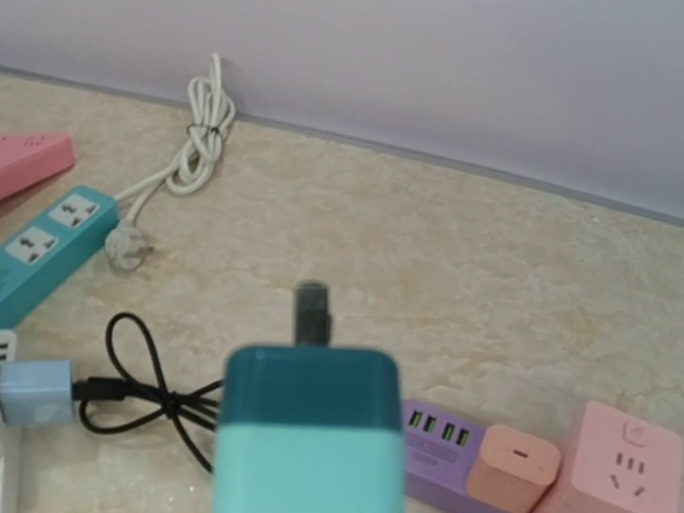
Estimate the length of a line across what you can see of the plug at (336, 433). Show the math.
Actual span ≈ 2.6 cm
Edge pixels: (217, 433), (402, 433)
Span in pixels = 402 - 217 = 185 px
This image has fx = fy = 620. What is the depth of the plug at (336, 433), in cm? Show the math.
Distance from the camera = focal length · actual span / span in pixels = 620 · 2.6 / 185 = 8.7 cm
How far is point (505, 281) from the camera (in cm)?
50.2
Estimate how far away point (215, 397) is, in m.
0.411
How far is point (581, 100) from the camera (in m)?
0.555
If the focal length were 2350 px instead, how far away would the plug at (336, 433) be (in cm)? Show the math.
Distance from the camera = focal length · actual span / span in pixels = 2350 · 2.6 / 185 = 33.0 cm
